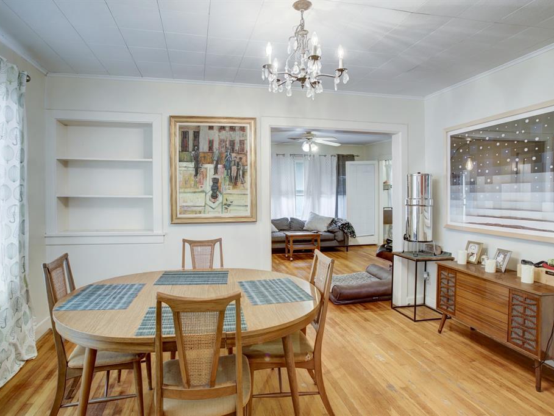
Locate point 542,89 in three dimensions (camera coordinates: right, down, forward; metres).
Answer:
(2.16, -0.96, 2.74)

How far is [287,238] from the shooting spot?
7.20 m

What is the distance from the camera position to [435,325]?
11.6ft

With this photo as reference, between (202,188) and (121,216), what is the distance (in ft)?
3.10

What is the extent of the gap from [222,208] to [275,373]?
5.75 ft

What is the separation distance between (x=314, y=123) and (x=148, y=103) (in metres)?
1.80

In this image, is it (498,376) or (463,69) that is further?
(463,69)

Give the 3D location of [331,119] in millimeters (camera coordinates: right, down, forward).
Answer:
(628, -1021, 3885)

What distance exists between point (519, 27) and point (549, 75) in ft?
1.97

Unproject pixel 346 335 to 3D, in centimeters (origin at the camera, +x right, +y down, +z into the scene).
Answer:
(67, 124, 325)

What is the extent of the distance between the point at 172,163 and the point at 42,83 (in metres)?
1.43

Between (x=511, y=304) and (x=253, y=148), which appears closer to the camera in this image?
(x=511, y=304)

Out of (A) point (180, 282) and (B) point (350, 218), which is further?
(B) point (350, 218)

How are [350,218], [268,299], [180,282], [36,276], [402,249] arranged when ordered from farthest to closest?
[350,218], [402,249], [36,276], [180,282], [268,299]

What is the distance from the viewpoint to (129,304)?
6.19 feet

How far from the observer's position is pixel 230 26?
2381 millimetres

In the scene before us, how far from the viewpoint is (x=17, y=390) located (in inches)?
90.4

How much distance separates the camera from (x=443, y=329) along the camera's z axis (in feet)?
11.3

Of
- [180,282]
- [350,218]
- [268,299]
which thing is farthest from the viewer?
[350,218]

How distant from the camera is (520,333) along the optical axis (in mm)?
2473

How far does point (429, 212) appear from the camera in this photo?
3.71 meters

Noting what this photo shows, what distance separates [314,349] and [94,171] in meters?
2.97

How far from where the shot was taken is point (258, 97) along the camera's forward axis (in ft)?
12.1
